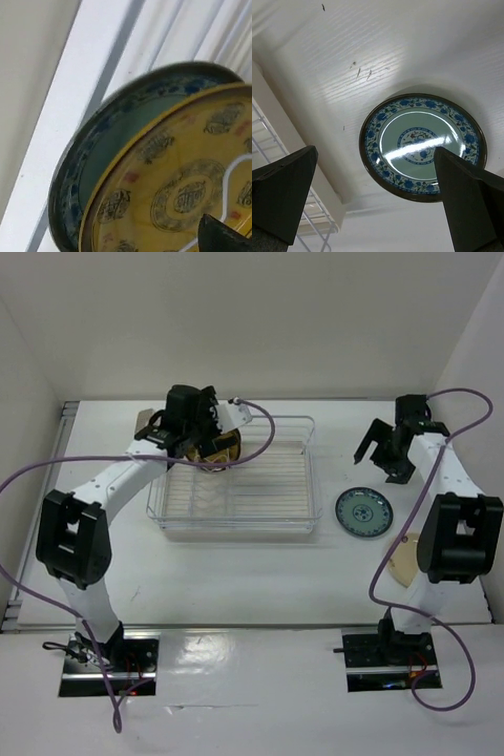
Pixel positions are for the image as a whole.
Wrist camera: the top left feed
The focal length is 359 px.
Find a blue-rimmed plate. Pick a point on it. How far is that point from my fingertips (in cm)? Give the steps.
Where the fingertips would meet: pixel (91, 219), depth ≈ 14.9 cm
Blue-rimmed plate: pixel (79, 163), depth ≈ 18.8 cm
Ahead = object depth - fingertip depth = 18.8 - 14.9 = 3.9 cm
Right of the fingertips ≈ -0.8 cm
Down from the fingertips ≈ -2.5 cm
Distance = √(ahead² + right² + down²) = √(3.9² + (-0.8)² + (-2.5)²) = 4.7 cm
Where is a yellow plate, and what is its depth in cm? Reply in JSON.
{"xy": [193, 190], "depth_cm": 21.8}
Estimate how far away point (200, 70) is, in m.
0.184
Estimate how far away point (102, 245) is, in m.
0.203
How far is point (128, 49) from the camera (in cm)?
35.9
